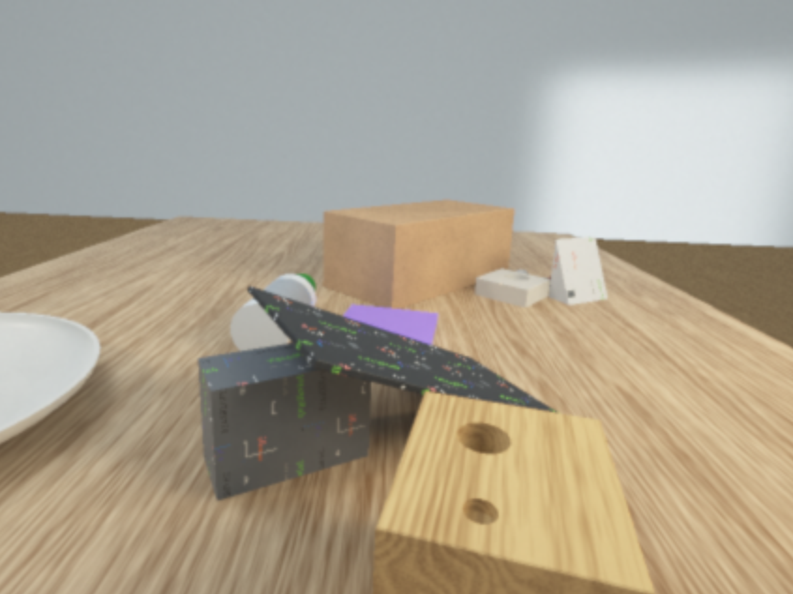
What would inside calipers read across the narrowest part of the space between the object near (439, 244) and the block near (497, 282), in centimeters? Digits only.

2.1

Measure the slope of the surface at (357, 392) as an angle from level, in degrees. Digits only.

90

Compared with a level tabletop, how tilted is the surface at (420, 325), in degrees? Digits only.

0

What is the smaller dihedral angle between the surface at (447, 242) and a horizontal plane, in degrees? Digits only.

90

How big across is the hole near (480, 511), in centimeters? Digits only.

1.1

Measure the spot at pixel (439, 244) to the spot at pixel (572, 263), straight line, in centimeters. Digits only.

17.1

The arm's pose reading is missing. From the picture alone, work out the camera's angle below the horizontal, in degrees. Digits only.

18

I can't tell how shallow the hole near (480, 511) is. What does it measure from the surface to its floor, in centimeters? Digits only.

0.5

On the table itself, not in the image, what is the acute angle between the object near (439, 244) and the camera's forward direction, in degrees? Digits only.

41

